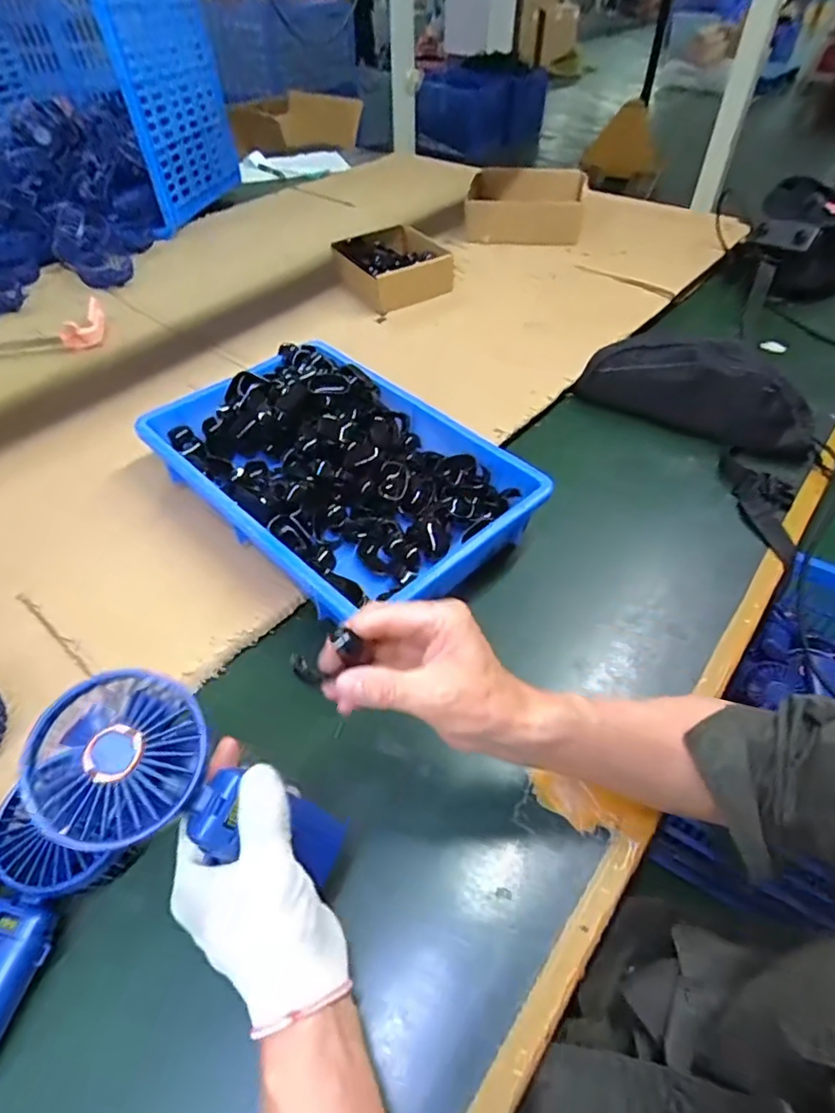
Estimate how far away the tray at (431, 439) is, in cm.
58.7
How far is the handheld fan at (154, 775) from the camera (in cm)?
31.1
